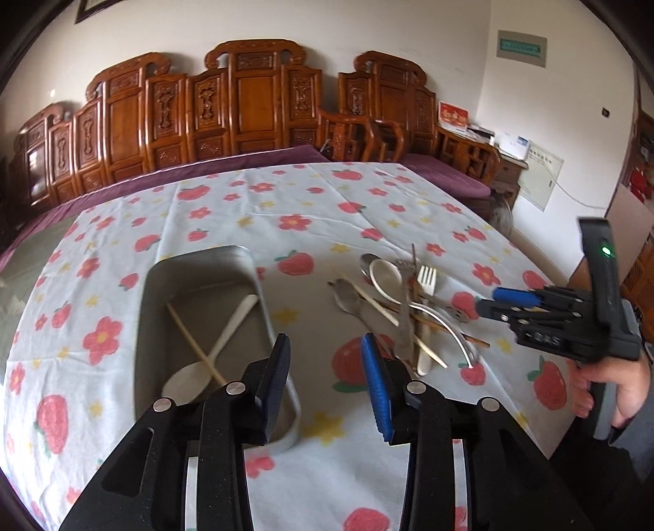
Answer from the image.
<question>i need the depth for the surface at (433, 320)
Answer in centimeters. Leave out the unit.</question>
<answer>27.4</answer>
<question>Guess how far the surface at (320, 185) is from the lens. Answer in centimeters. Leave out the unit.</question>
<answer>54.0</answer>
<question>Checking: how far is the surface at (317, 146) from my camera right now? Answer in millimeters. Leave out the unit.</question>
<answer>1196</answer>
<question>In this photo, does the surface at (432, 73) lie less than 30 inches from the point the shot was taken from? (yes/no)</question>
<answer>No</answer>
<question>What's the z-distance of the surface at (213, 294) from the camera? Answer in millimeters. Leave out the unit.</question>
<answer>276</answer>
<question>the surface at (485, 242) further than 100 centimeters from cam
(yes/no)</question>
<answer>No</answer>
